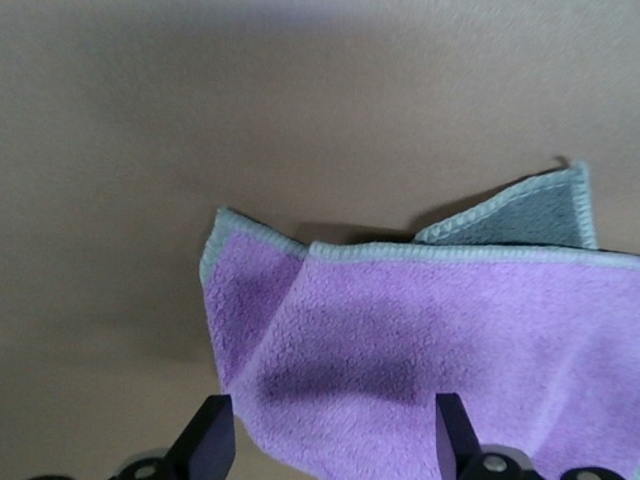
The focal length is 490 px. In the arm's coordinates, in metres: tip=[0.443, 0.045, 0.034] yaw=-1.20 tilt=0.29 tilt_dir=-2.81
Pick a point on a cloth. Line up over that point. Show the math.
Cloth: pixel (332, 441)
Spot straight below the gripper: (337, 392)
Error right in the image ≈ -0.002 m
Error up in the image ≈ -0.015 m
Image right, in the arm's axes = (cos(yaw), sin(yaw)) = (cos(-1.20), sin(-1.20)) = (0.362, -0.932)
Image up, in the arm's axes = (-sin(yaw), cos(yaw)) = (0.932, 0.362)
Move = error right × image right + error up × image up = -0.002 × (0.362, -0.932) + (-0.015) × (0.932, 0.362) = (-0.015, -0.004) m
Goal = tip + move = (0.443, 0.045) + (-0.015, -0.004) = (0.428, 0.041) m
Length of the move = √((-0.015)² + (-0.004)²) = 0.016 m
Lined up before the move (within 0.02 m)? 0.016 < 0.02, so yes
